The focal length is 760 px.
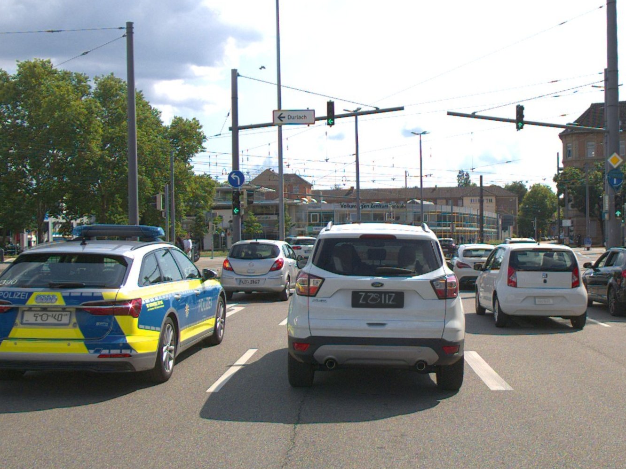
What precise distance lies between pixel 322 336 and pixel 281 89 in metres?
28.6

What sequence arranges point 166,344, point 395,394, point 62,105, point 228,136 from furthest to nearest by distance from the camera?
point 62,105
point 228,136
point 166,344
point 395,394

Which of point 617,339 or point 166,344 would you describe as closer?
point 166,344

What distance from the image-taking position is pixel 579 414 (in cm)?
675

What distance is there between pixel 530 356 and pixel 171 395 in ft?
16.2

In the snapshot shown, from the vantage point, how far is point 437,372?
7.47 metres

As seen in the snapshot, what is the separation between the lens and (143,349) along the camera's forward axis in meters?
7.38

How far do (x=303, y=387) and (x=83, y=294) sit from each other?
7.45 feet

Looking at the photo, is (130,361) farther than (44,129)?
No

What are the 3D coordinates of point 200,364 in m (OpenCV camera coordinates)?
(-1.36, 1.51, 9.35)

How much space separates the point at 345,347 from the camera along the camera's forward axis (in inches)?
273

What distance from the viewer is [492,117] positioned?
89.9 feet

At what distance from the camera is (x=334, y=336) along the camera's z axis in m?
6.99

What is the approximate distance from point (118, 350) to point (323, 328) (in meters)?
1.90

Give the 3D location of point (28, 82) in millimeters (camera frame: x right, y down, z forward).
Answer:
(-28992, -14814, 79704)

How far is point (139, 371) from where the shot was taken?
744 cm

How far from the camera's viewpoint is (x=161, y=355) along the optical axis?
778 centimetres

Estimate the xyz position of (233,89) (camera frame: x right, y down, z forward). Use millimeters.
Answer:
(-2800, -4903, 27268)

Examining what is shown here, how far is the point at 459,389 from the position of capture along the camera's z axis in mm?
7513

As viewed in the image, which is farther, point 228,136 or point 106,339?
point 228,136

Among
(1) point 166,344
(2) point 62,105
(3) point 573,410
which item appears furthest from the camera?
(2) point 62,105

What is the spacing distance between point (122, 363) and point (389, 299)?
2.52m

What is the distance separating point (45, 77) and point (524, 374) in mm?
80405
